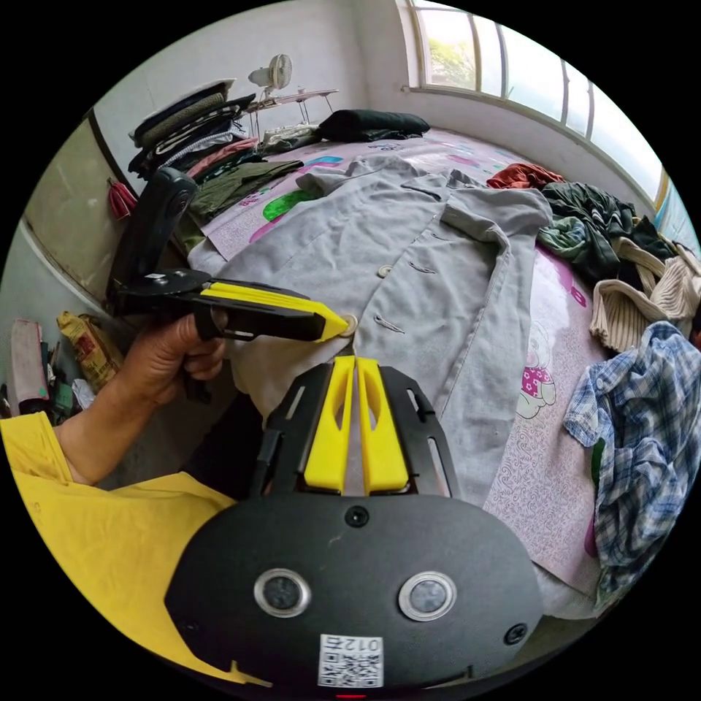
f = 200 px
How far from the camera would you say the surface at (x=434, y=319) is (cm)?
19.5 cm.
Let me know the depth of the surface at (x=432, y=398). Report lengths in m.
0.161 m.
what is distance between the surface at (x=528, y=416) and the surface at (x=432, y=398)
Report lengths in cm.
11.1 cm.
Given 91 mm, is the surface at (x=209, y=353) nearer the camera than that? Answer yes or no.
No.
